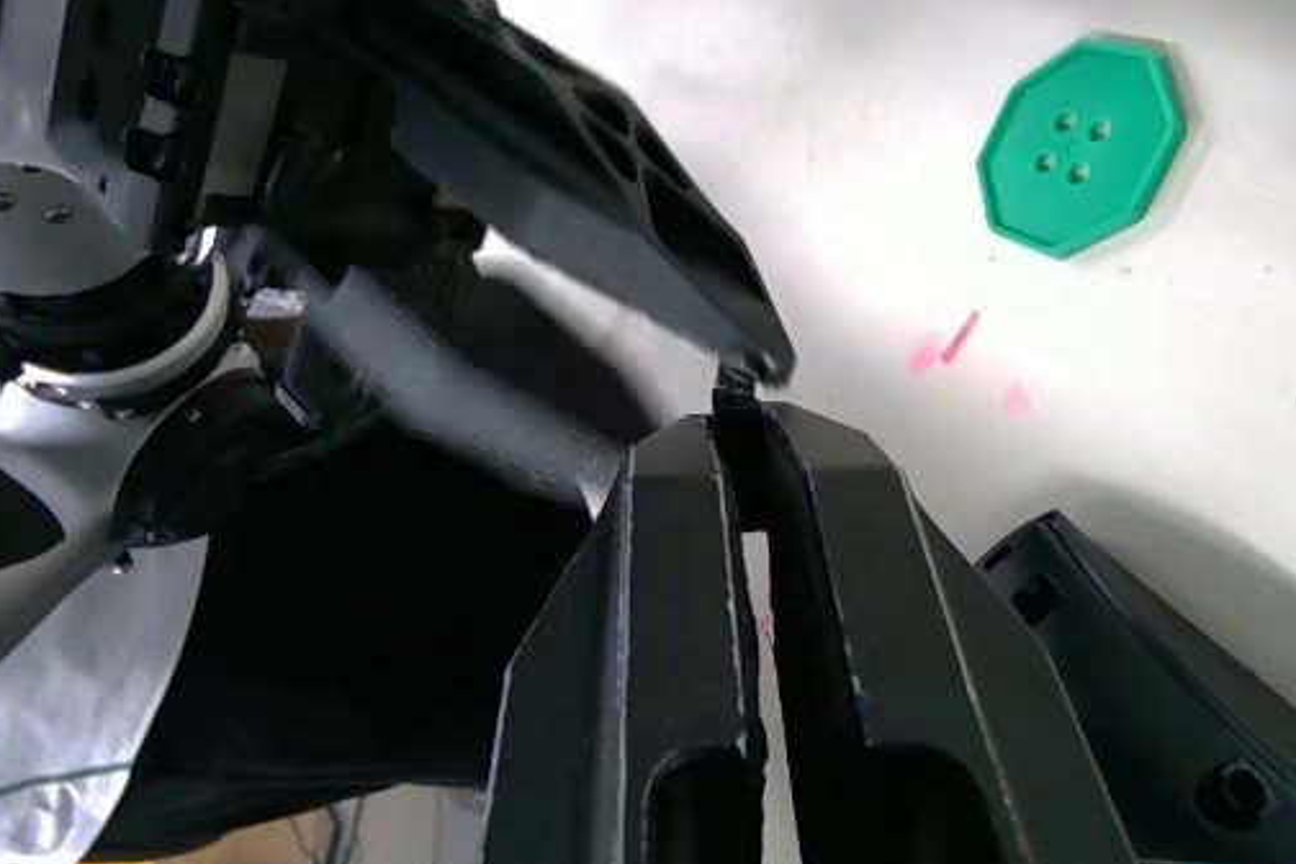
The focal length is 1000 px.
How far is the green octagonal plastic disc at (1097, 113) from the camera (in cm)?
20.2
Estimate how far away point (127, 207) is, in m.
0.130
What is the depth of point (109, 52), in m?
0.124
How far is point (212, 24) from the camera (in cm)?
11.8
